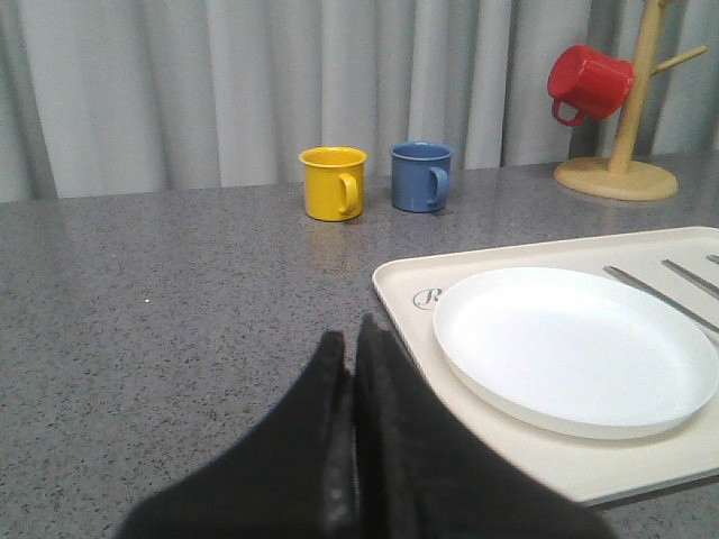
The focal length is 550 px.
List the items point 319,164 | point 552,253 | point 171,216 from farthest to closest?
point 171,216 > point 319,164 > point 552,253

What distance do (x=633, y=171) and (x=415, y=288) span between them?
449mm

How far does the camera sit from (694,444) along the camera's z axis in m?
0.316

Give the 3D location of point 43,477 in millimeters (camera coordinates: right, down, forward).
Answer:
(-171, 125, 298)

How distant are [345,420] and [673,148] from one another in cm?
94.1

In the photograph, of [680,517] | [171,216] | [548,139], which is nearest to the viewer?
[680,517]

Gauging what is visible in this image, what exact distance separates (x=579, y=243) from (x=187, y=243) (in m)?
0.398

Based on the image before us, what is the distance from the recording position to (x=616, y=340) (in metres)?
0.405

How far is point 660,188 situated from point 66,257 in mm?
685

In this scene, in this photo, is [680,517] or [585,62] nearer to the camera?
[680,517]

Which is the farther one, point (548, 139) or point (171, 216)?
point (548, 139)

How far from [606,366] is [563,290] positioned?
0.311ft

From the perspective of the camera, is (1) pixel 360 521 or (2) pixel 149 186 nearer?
(1) pixel 360 521

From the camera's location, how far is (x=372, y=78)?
2.402 ft

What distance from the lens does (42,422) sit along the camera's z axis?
336 mm

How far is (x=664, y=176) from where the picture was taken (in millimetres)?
736

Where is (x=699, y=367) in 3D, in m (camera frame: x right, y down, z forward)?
(0.217, 0.079, 0.356)

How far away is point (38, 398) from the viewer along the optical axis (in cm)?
35.6

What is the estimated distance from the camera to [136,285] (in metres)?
0.490

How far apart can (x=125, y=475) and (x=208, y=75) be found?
20.47 inches

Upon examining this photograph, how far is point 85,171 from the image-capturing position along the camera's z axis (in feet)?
2.267

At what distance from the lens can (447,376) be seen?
37.1cm

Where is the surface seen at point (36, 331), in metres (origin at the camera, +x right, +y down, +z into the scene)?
(-0.248, 0.067, 0.426)
